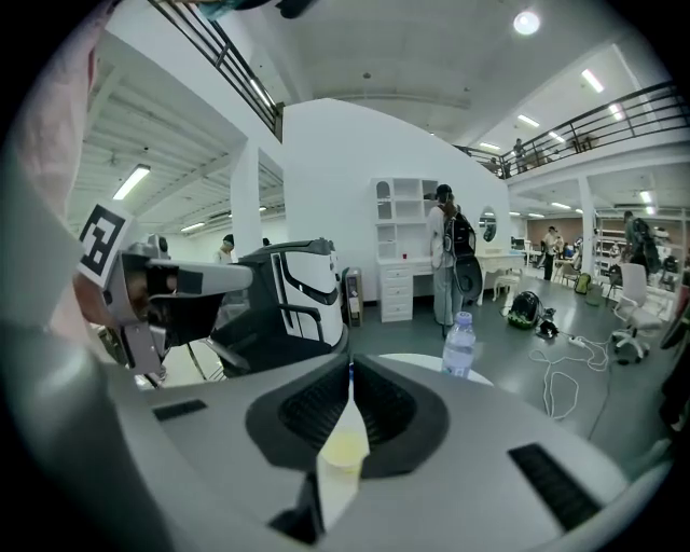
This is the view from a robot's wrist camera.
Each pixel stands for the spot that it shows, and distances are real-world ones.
So how far is point x=320, y=247 from point x=446, y=180? Reply in plain English.
Answer: Around 2.3 metres.
Say which is nearer to the lens: point x=320, y=247 or point x=467, y=165. Reply in plain English.
Answer: Point x=320, y=247 is closest.
What distance is point x=350, y=176 from the camera at? Reply in plain English.
Answer: 2.2 metres or so.
Point x=270, y=169 is how far from the camera? Reply in plain English.
Answer: About 2.1 metres.
